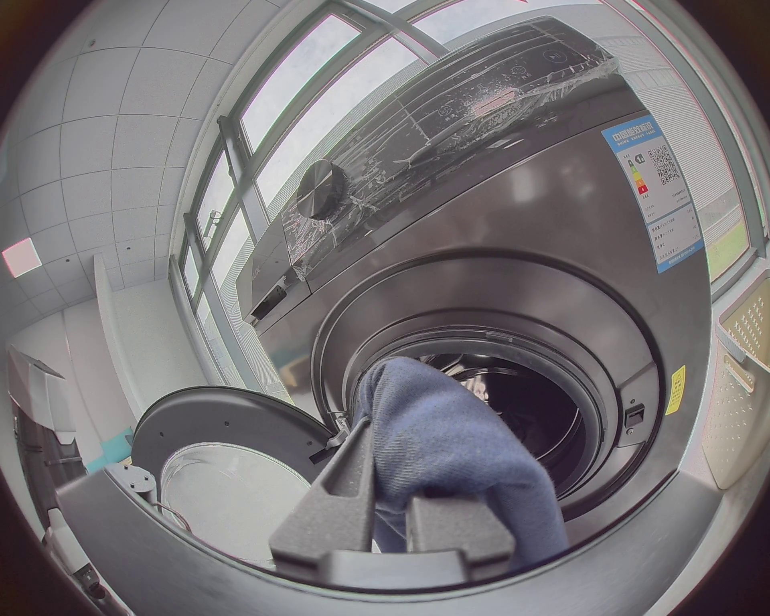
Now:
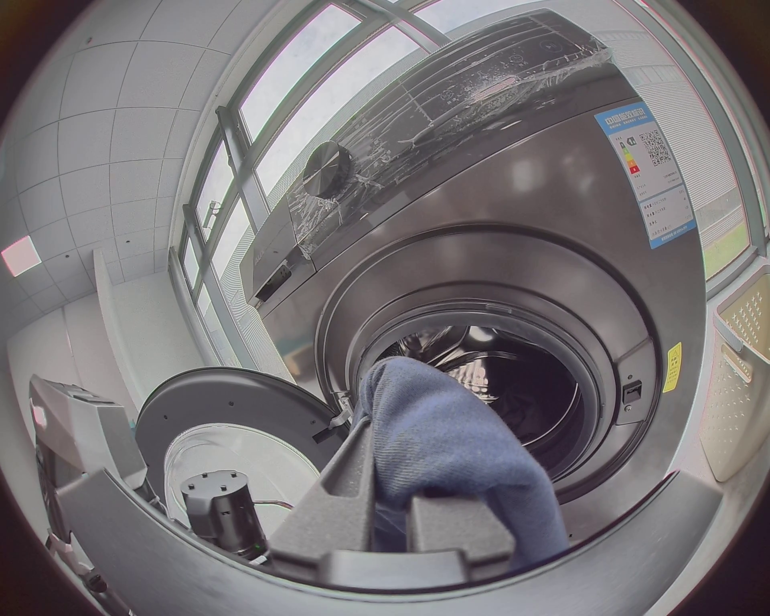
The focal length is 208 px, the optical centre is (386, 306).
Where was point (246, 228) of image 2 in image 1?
[246, 238]
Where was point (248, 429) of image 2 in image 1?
[245, 449]
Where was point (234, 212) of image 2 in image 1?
[234, 222]
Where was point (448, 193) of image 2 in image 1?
[446, 216]
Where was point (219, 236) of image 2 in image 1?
[219, 245]
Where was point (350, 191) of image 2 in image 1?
[344, 212]
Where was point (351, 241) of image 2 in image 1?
[346, 264]
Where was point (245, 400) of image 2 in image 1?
[241, 419]
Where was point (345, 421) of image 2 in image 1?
[343, 441]
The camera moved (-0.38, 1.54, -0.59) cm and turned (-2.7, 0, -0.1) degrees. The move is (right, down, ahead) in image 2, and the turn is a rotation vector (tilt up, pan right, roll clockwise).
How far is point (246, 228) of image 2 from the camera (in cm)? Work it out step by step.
In image 1: (246, 238)
Lens distortion: too large to triangulate
Estimated depth ~ 145.5 cm
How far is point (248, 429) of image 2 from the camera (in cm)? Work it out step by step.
In image 1: (245, 449)
Lens distortion: too large to triangulate
Estimated depth ~ 24.9 cm
